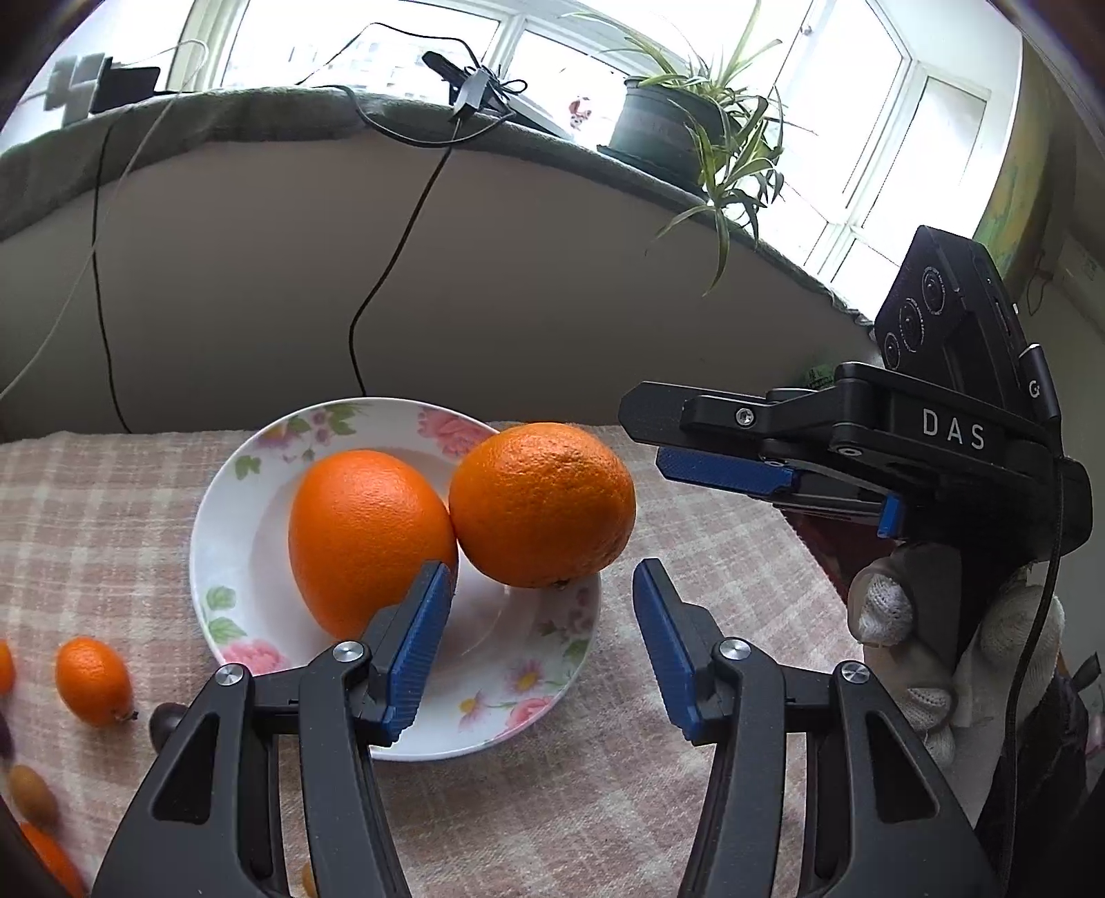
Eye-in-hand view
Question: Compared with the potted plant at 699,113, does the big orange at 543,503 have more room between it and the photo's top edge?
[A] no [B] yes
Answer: [B] yes

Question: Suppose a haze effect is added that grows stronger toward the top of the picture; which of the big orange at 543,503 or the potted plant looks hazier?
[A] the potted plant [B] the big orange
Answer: [A] the potted plant

